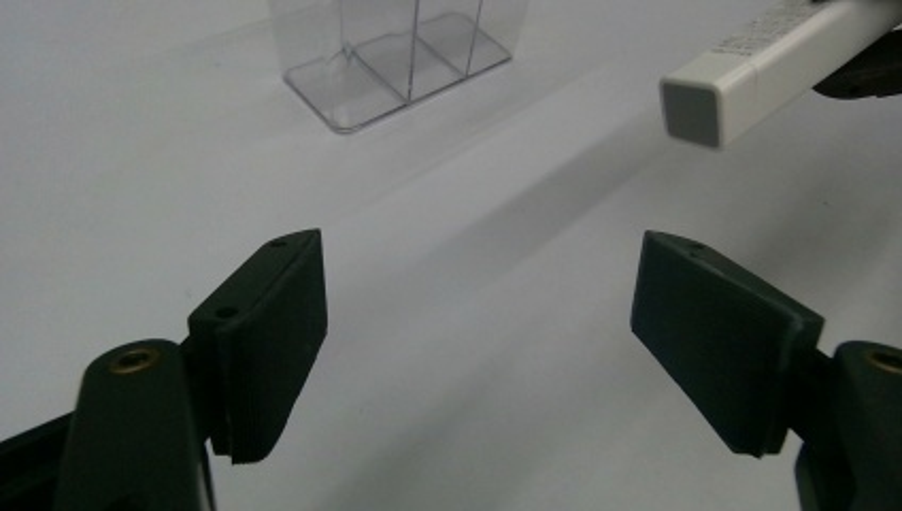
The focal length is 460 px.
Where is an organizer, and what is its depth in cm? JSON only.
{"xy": [373, 54], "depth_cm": 20.5}
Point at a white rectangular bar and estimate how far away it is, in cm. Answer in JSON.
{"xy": [754, 73], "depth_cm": 11.1}
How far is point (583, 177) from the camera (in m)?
0.234
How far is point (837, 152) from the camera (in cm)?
27.3
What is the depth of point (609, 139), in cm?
25.3
